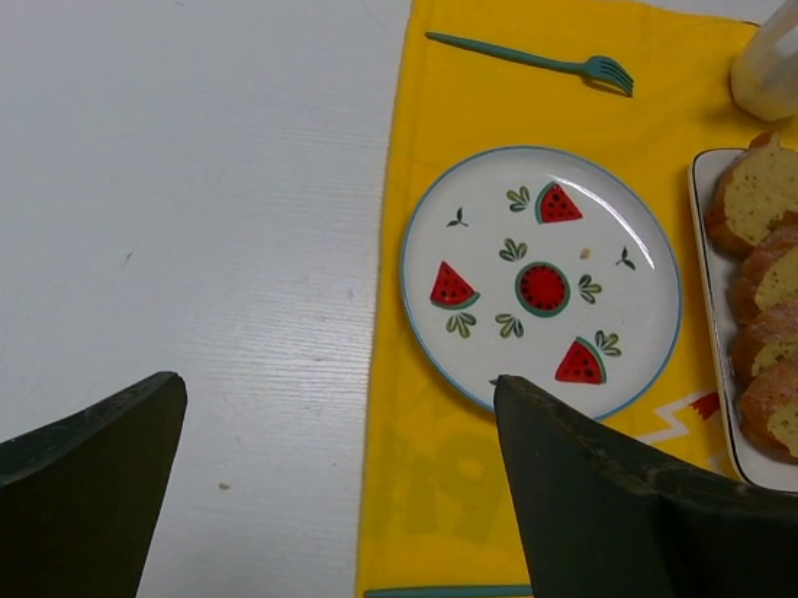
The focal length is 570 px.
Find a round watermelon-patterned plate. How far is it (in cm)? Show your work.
Position in the image: (541, 280)
Opposite edges: (400, 267), (680, 293)
Size in the image = √((680 - 400)² + (293 - 267)²) = 281 px
Physical size ≈ 20.5 cm
Depth = focal length · physical size / size in the image = 570 · 20.5 / 281 = 41.6 cm
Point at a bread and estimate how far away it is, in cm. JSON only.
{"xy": [790, 334], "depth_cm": 36.7}
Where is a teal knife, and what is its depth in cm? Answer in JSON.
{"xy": [449, 592], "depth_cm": 35.3}
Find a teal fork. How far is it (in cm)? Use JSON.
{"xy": [528, 55], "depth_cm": 46.2}
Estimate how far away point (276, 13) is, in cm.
45.0
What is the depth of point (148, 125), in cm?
41.4
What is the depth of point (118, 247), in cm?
38.9
